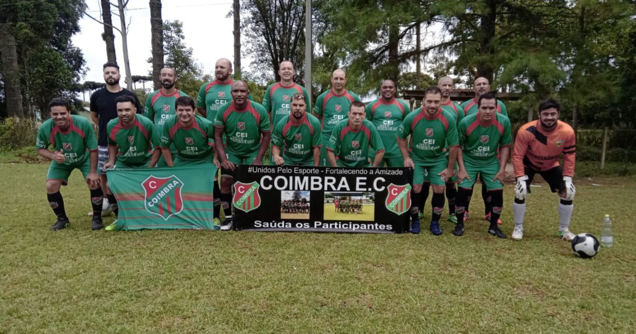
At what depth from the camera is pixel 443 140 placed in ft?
16.5

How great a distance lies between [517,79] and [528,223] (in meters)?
4.68

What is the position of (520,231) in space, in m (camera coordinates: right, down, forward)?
(2.60, 0.83, 4.90)

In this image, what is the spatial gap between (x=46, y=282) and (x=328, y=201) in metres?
3.07

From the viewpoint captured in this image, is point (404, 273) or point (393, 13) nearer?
point (404, 273)

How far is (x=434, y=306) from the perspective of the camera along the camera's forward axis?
119 inches

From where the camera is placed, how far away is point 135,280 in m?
3.44

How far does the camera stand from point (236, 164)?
531 cm

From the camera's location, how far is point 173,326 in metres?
2.71

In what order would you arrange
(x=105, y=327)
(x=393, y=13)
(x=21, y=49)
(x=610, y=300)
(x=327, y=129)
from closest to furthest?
(x=105, y=327), (x=610, y=300), (x=327, y=129), (x=393, y=13), (x=21, y=49)

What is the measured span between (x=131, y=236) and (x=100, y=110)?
204 centimetres

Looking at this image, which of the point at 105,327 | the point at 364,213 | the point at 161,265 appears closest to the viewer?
the point at 105,327

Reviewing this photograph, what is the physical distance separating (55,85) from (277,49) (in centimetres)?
1567

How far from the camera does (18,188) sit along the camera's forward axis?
8172 mm

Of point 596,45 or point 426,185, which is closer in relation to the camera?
point 426,185

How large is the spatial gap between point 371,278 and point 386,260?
53 centimetres

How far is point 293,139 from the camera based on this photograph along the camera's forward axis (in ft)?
17.1

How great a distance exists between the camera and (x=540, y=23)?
9984mm

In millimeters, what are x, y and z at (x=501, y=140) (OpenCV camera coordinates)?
(2424, -353, 5027)

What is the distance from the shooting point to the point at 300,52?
2650 cm

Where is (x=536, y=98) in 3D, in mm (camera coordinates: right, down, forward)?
(5185, -1619, 9055)

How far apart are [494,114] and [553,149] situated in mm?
830

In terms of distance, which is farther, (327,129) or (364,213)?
(327,129)
